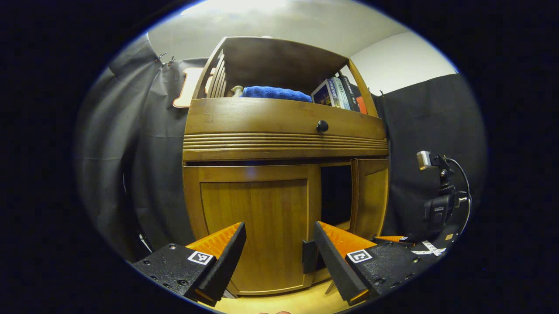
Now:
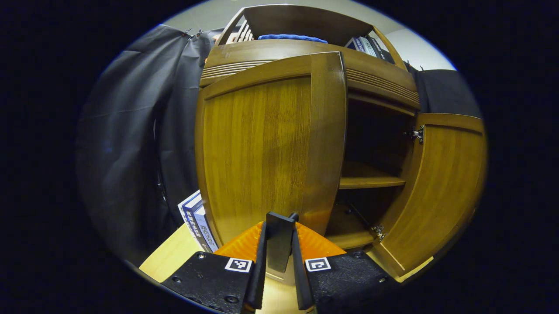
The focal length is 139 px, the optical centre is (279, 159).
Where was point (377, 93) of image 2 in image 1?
[355, 154]
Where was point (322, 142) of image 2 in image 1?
hidden
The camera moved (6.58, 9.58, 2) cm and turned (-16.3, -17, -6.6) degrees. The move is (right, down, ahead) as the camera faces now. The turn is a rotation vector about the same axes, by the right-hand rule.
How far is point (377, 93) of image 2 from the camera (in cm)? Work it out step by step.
Match in image 1: (355, 154)
Lens distortion: too large to triangulate
Depth: about 20.8 cm
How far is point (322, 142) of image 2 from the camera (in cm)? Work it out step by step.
Match in image 1: hidden, so can't triangulate
Depth: about 12.4 cm
